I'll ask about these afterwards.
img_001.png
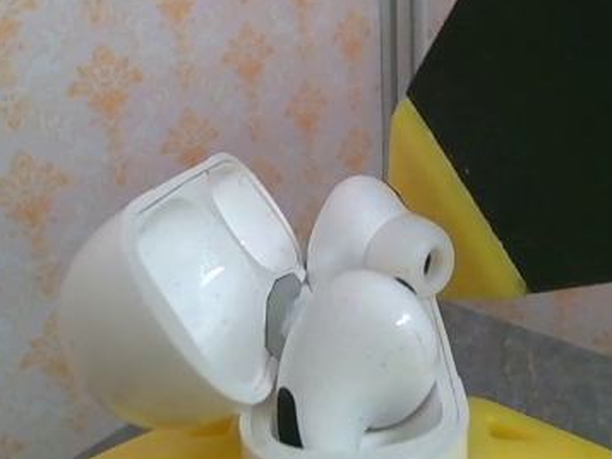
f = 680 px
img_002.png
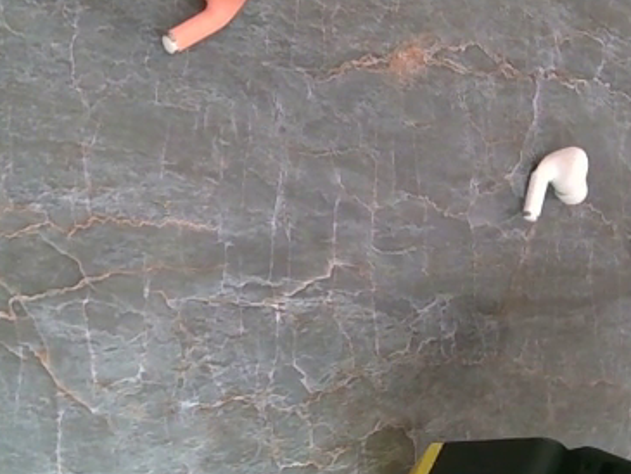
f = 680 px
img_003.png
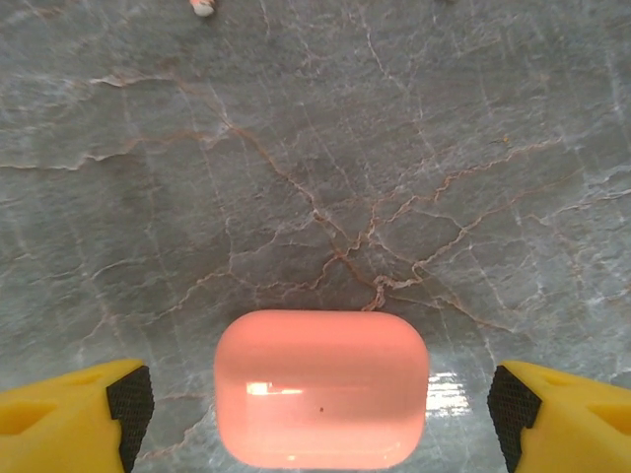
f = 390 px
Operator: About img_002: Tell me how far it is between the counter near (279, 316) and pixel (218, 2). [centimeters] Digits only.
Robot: 9.3
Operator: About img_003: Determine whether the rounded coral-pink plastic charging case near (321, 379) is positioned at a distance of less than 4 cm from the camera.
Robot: no
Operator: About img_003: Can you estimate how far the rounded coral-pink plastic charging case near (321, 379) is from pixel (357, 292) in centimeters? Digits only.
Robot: 2.9
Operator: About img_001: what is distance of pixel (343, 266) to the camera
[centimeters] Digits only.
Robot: 8.2
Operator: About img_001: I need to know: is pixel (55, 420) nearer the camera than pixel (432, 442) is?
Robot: no
